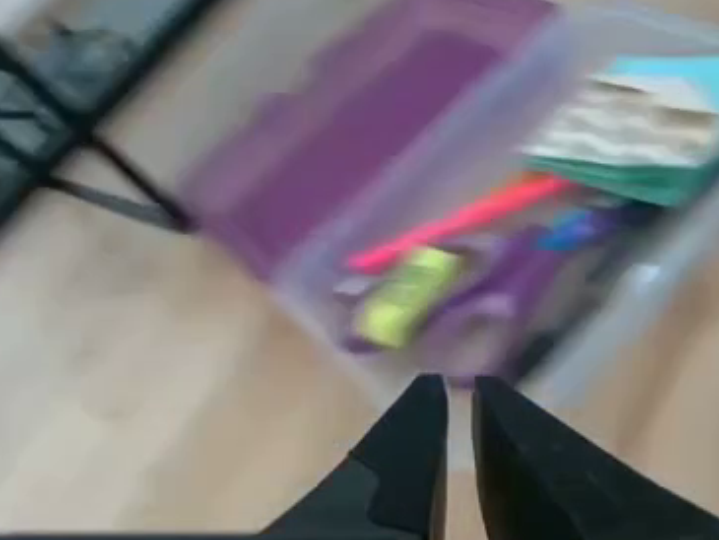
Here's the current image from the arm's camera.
Question: What's the actual width across the small yellow eraser at 416,288?
Answer: 2.2 centimeters wide.

Question: The pink pencil at 524,194 and the small yellow eraser at 416,288: distance?
Answer: About 6.9 centimeters apart.

Question: How much length does the small yellow eraser at 416,288 have?
Answer: Roughly 4.9 centimeters.

